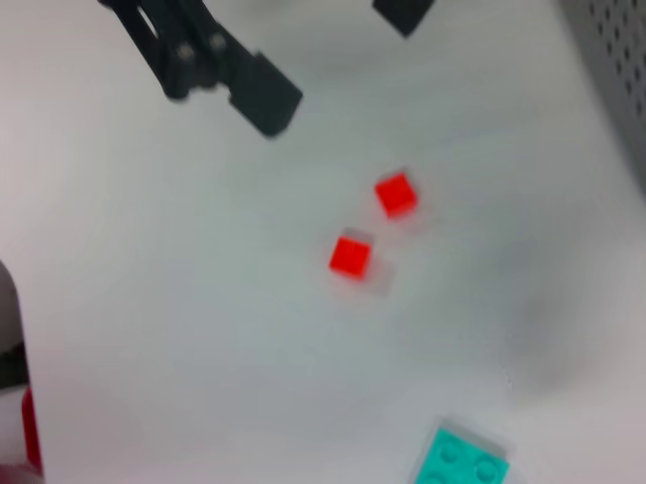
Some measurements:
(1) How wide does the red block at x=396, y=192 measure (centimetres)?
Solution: 1.6 centimetres
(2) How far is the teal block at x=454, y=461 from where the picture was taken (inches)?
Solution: 10.2 inches
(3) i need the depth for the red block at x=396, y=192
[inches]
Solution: 11.5 inches
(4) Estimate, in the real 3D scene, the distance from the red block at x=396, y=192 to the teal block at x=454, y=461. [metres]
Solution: 0.122 metres
